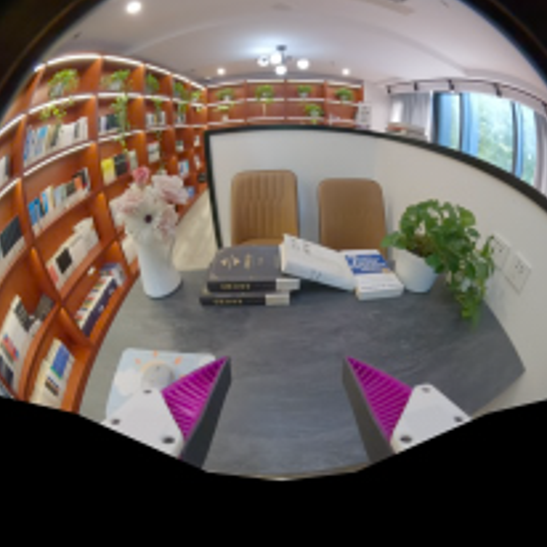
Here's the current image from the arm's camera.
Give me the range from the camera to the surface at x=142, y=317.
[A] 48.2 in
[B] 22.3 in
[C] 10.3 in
B
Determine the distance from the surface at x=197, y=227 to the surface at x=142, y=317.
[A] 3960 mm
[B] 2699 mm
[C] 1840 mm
B
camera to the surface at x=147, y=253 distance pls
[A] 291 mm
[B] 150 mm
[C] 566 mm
C
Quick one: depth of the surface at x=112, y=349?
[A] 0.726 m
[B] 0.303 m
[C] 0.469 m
C
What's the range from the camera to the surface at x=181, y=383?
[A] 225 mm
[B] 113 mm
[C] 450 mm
B
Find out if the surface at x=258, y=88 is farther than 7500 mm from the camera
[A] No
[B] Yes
A
